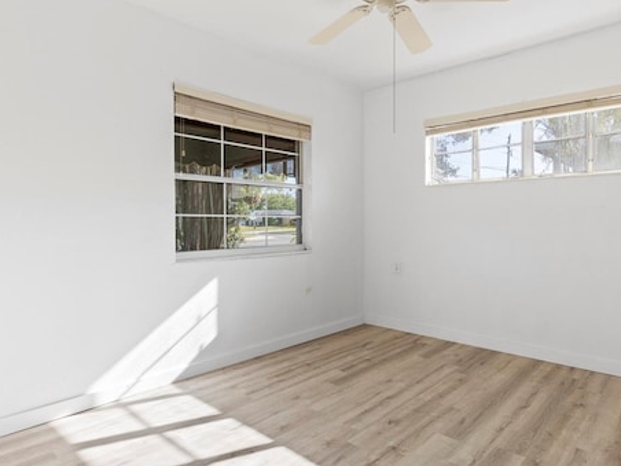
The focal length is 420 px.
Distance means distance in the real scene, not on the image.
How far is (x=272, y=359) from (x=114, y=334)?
4.20 feet

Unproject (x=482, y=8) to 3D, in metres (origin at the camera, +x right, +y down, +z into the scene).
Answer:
(1.20, -1.55, 2.80)

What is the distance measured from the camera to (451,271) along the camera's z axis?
402cm

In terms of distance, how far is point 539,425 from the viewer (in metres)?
2.30

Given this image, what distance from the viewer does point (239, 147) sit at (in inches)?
148

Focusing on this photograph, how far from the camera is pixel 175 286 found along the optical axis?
3.26 m

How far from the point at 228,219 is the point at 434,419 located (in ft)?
7.47

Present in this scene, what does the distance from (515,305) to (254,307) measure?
2318mm

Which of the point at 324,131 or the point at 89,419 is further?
the point at 324,131

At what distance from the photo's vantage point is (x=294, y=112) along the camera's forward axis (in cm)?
405

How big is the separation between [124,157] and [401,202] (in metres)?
2.65

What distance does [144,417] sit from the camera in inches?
106

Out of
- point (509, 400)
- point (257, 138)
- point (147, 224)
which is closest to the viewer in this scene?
point (509, 400)

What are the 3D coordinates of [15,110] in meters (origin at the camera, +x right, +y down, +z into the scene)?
(-1.66, -0.69, 2.59)

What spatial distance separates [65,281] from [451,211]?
319 centimetres

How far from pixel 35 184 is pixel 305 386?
2.13 metres

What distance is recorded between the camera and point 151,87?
3.13 meters

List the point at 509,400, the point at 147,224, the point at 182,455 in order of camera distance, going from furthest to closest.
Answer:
the point at 147,224 > the point at 509,400 > the point at 182,455

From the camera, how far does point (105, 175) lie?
9.60ft

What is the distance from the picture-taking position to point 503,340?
362 centimetres

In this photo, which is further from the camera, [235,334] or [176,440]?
[235,334]

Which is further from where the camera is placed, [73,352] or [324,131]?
[324,131]

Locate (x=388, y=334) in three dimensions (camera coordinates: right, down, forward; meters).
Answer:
(0.82, 1.06, 4.29)
